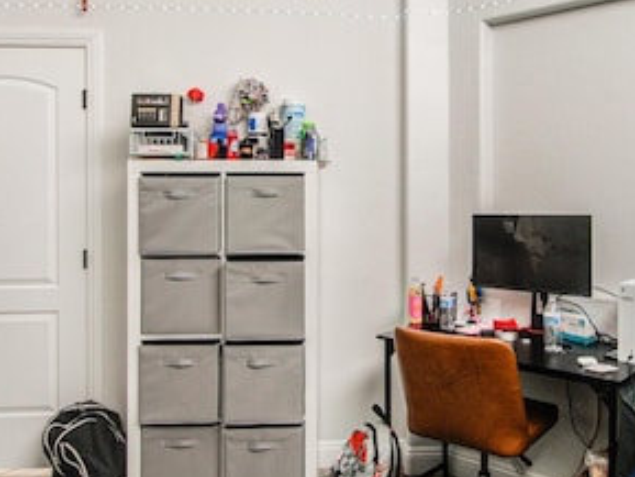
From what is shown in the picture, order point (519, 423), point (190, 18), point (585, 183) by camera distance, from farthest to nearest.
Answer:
point (190, 18) → point (585, 183) → point (519, 423)

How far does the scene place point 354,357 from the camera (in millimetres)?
3043

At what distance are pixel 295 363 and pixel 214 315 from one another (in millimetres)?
412

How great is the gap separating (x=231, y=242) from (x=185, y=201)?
0.27 m

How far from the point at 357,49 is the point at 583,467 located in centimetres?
225

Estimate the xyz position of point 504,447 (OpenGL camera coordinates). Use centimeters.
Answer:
(68, -74, -202)

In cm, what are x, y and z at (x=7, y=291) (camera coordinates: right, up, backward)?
(-149, -24, -316)

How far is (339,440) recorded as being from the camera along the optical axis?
308 cm

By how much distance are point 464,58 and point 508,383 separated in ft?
5.27

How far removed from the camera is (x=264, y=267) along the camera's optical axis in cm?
258

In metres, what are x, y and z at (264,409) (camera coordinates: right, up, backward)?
(-0.20, -0.73, -2.61)

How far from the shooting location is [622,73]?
221 centimetres

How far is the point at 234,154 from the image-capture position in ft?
8.92

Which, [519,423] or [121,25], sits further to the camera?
[121,25]

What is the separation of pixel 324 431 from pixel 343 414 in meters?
0.13

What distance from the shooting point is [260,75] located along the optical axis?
2969mm

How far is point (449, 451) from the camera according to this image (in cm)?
284

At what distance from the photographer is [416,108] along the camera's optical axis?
9.19ft

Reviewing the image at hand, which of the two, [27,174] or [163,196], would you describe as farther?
[27,174]

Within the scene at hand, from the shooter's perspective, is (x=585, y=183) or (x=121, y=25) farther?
(x=121, y=25)

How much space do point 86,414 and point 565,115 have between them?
8.59 feet

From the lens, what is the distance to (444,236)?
113 inches

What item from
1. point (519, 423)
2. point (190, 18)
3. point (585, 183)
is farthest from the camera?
point (190, 18)
